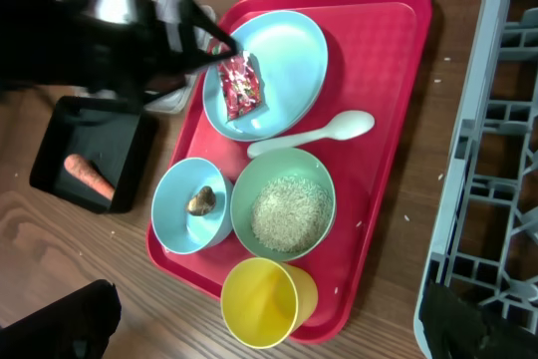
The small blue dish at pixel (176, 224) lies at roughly 17.1 inches from the camera.
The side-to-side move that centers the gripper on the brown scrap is 3.3 inches left.
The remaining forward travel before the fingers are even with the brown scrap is 10.9 inches.
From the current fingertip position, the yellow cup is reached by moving 0.1 inches right, 7.5 inches down and 7.3 inches forward.
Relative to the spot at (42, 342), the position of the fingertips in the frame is higher.
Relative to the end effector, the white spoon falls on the right.
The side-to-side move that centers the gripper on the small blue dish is 4.9 inches left.
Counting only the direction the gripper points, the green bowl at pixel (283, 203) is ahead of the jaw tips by 9.9 inches.
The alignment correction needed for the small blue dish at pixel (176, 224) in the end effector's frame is 4.9 inches left and 6.5 inches down.
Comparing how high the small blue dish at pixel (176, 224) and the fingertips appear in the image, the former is higher.
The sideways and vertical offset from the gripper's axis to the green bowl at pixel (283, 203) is 0.6 inches right and 4.2 inches down.
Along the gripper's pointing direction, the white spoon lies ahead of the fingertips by 11.6 inches.
